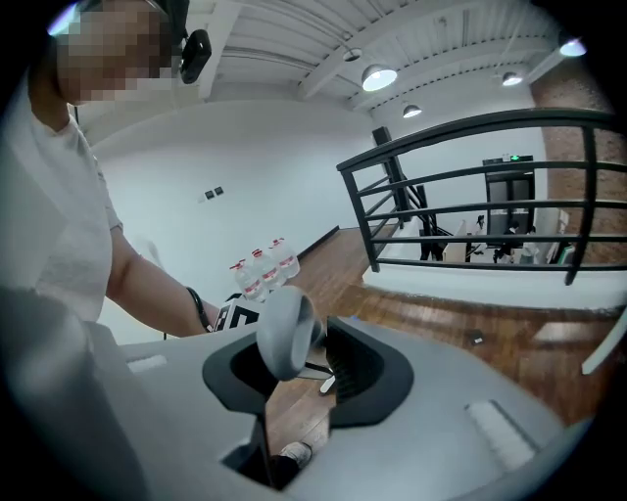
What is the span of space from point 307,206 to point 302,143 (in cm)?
112.8

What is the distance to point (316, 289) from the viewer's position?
1.445 meters

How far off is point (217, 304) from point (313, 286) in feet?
3.756

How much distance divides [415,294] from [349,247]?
1196 mm

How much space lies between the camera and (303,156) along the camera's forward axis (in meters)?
2.247

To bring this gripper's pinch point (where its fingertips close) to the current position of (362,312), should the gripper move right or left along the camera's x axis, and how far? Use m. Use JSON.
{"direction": "right", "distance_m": 0.392}

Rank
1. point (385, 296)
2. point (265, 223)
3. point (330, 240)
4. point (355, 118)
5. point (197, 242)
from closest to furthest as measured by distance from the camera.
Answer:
point (385, 296), point (197, 242), point (265, 223), point (330, 240), point (355, 118)

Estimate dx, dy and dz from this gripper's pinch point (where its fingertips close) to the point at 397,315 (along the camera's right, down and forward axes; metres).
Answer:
(0.577, 0.401, 0.710)

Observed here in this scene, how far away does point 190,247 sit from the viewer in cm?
135.9

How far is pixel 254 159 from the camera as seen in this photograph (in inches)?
70.01

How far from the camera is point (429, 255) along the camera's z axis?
278.9cm

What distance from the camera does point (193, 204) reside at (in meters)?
1.374

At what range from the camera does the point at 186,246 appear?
133.3 centimetres

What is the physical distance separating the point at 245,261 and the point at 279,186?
1153mm

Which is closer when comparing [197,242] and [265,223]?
[197,242]

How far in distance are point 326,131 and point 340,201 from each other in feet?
4.850

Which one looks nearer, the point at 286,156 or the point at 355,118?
the point at 286,156

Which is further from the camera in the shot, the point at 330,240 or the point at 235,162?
the point at 330,240

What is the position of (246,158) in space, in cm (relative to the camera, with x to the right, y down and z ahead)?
(-82.5, -115.9, 171.6)

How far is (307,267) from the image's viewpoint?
194.7 cm

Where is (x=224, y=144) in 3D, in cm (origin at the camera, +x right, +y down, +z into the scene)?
(-106.9, -129.2, 152.7)

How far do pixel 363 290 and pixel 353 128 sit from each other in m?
3.903

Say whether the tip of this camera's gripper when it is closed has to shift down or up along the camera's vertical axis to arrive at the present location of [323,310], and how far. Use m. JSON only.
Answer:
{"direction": "down", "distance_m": 0.480}

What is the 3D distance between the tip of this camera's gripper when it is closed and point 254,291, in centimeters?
161.6

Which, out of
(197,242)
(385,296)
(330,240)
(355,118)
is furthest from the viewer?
(355,118)

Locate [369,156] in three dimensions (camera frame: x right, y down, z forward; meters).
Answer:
(0.370, -0.541, 0.780)

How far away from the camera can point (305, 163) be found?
7.474 ft
